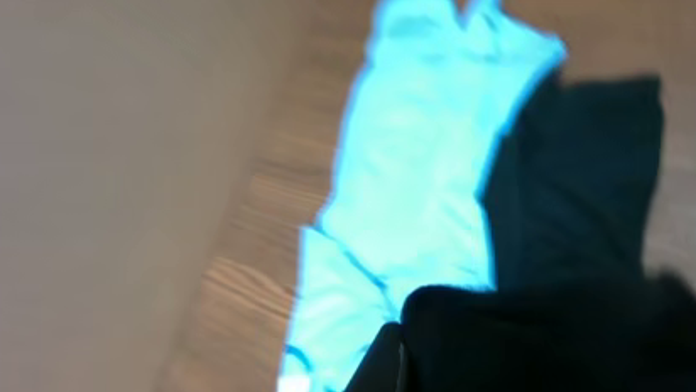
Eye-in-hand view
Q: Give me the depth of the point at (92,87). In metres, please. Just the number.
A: 0.476
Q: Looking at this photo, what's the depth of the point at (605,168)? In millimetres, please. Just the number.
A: 415
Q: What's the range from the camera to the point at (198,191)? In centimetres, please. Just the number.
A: 59.0
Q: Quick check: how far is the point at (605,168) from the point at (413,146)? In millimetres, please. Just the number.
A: 175
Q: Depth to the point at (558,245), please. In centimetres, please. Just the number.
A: 41.6
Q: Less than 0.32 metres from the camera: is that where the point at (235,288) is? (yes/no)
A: no
